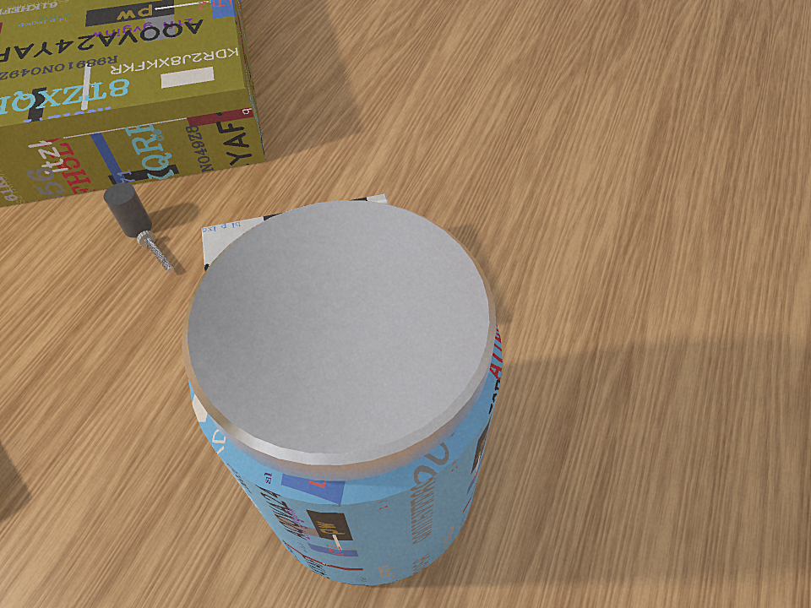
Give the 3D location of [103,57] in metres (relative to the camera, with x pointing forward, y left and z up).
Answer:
(0.357, 0.173, 0.141)

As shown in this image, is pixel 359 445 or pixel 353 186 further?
pixel 353 186

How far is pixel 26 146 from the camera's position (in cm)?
33.8

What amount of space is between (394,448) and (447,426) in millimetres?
14

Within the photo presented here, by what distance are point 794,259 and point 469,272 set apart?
25.5 centimetres

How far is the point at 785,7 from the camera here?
47.1cm

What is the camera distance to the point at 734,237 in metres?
0.345

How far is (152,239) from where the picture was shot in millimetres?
346

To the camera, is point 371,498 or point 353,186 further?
point 353,186

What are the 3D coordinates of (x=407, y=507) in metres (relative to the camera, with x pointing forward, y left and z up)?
(0.169, -0.001, -0.055)

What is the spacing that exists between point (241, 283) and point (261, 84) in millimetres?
303

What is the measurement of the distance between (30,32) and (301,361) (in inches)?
13.46

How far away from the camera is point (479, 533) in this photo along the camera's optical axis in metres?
0.259

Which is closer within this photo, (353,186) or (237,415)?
(237,415)

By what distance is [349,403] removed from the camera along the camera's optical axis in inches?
5.84

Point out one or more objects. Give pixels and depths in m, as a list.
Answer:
- jar (348, 382): 0.151 m
- bolt (149, 241): 0.341 m

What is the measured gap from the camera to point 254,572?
251 millimetres

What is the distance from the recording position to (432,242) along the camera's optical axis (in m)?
0.176
